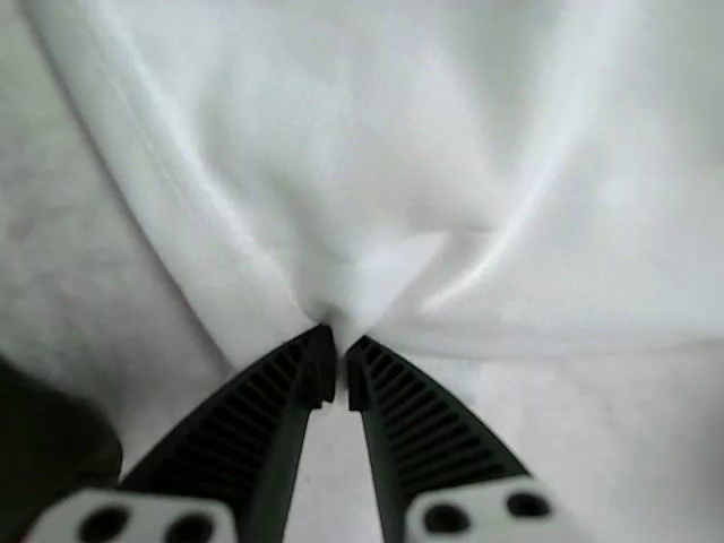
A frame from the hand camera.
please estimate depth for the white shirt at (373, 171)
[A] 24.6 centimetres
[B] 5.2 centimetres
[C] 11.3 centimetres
C
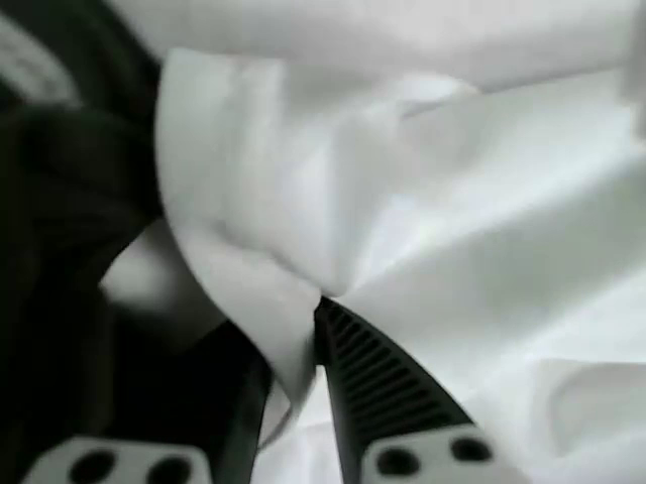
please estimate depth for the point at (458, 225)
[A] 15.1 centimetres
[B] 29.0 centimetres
A
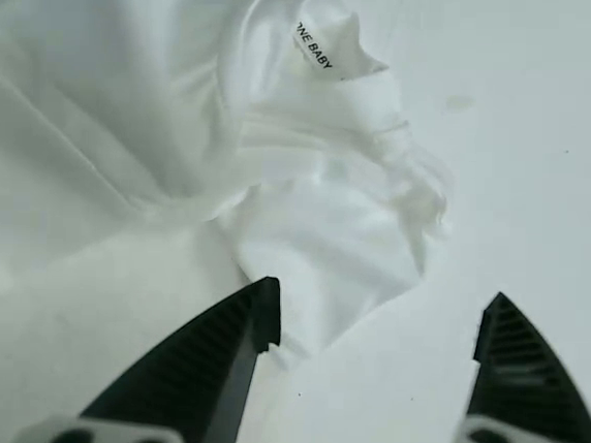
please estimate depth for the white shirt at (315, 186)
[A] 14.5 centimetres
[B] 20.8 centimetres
B
